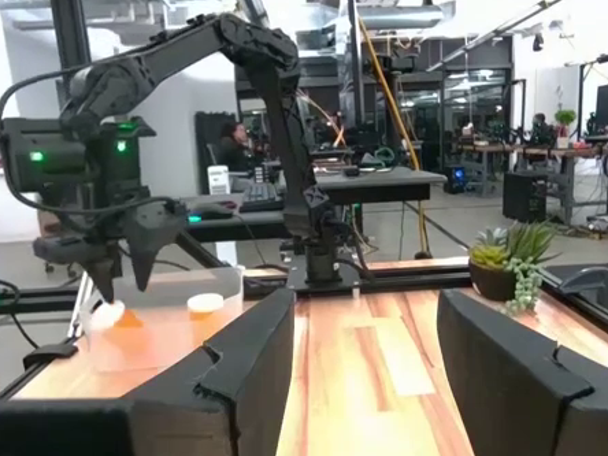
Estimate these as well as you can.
The distance between the camera and the spot at (537, 351) comes out to 7.0 centimetres.
The distance between the camera and the spot at (37, 367) comes out to 58.2 centimetres.
Looking through the camera, the spot at (218, 275) is about 67.6 centimetres away.
Of the spot at (373, 14) and the spot at (374, 440), the more remote from the camera is the spot at (373, 14).
From where the picture was taken, the spot at (464, 40) is about 509.1 centimetres away.
Seen from the camera, the spot at (255, 314) lies at a depth of 8.8 centimetres.
